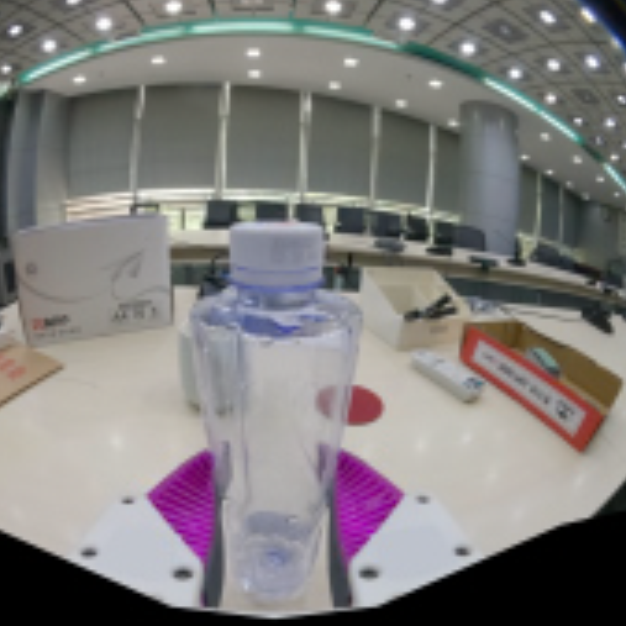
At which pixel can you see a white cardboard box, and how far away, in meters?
(90, 272), 0.475 meters

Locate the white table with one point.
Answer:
[83,431]

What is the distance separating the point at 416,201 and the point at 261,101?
3383 millimetres

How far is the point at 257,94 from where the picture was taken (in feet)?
14.197

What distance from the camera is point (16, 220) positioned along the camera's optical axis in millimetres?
2836

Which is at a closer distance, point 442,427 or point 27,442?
point 27,442

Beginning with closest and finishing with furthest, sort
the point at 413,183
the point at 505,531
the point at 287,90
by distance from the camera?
the point at 505,531, the point at 287,90, the point at 413,183

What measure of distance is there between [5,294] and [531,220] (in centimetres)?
1006.2

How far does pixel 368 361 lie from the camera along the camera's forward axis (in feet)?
1.797

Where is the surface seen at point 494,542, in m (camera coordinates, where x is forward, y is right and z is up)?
(0.201, 0.178, -0.207)

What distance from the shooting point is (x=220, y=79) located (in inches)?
152.61

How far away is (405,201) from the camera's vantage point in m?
5.740

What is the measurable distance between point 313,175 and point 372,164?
3.763ft

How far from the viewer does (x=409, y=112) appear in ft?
16.338

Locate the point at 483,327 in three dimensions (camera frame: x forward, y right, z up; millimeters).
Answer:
(591, 348, -27)

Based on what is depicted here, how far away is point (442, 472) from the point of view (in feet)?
0.987

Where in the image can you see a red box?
[550,372]

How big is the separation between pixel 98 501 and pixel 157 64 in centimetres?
481.7

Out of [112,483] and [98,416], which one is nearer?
[112,483]

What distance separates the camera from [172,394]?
1.291 feet
